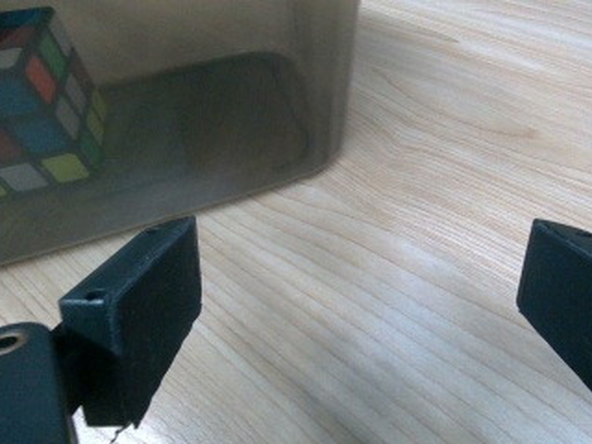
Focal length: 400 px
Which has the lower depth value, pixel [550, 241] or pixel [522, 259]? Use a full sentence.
From the camera's viewpoint, the closer of pixel [550, 241] and pixel [522, 259] is pixel [550, 241].
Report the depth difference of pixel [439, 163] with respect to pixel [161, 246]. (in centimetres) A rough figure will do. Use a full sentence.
Pixel [439, 163] is more remote from the camera than pixel [161, 246] by 11 cm.
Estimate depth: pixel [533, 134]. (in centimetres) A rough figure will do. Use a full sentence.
The depth at pixel [533, 134] is 19 cm.
